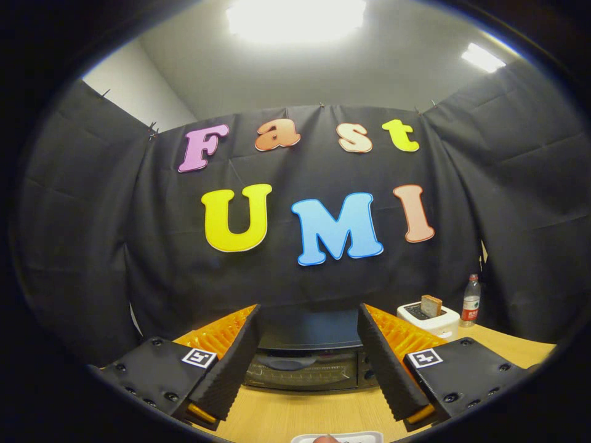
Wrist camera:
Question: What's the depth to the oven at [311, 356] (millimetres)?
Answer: 290 millimetres

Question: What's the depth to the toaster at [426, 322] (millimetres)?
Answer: 335 millimetres

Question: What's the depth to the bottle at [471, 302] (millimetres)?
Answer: 381 millimetres

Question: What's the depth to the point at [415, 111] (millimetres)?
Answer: 941 millimetres

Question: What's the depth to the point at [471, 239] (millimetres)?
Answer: 639 millimetres

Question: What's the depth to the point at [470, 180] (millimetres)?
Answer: 637 millimetres

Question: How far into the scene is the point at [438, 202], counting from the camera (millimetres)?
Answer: 772 millimetres

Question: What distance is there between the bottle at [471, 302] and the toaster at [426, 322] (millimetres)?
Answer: 247 millimetres

